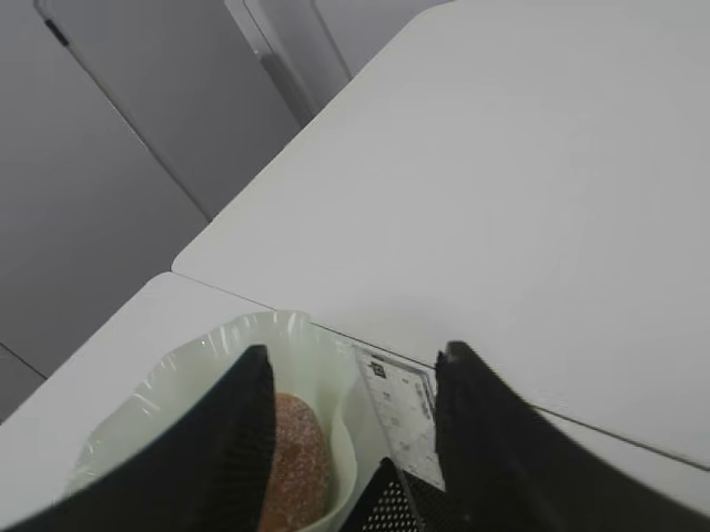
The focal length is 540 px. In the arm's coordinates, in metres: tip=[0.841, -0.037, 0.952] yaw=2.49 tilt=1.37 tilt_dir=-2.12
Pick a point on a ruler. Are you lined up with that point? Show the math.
Ruler: at (402, 412)
Spot straight below the gripper: below the picture
Error right in the picture ≈ -0.007 m
Error up in the picture ≈ 0.019 m
Picture right, in the arm's axes = (cos(yaw), sin(yaw)) = (cos(2.49), sin(2.49)) = (-0.795, 0.606)
Picture up, in the arm's axes = (-sin(yaw), cos(yaw)) = (-0.606, -0.795)
Move = error right × picture right + error up × picture up = -0.007 × (-0.795, 0.606) + 0.019 × (-0.606, -0.795) = (-0.006, -0.019) m
New position = tip + move = (0.841, -0.037) + (-0.006, -0.019) = (0.835, -0.056) m
Length of the move = √((-0.006)² + (-0.019)²) = 0.01992 m
Lined up (within 0.02 m)? 0.01992 < 0.02, so yes
